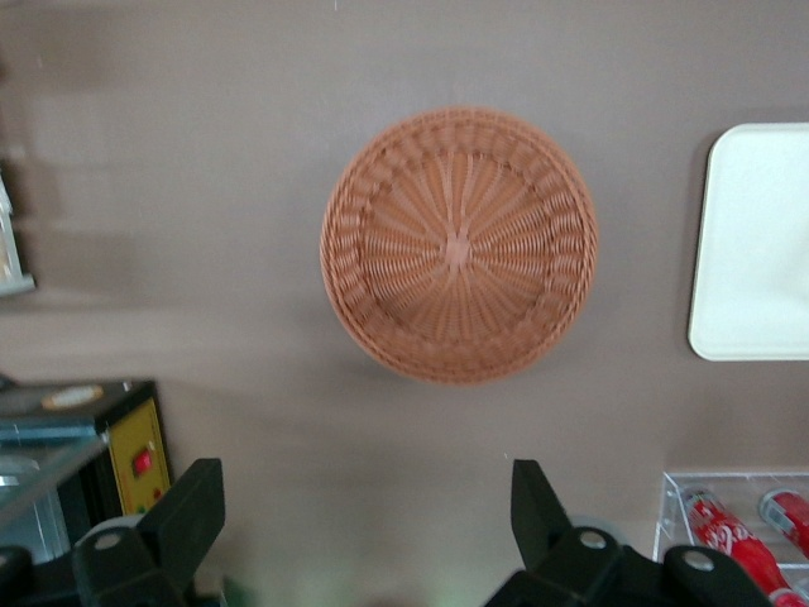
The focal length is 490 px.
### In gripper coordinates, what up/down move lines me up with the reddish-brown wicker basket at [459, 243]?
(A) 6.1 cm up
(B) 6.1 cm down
A

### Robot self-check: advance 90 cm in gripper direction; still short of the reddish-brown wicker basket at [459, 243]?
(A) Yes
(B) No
B

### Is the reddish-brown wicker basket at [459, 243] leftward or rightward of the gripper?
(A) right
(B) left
A

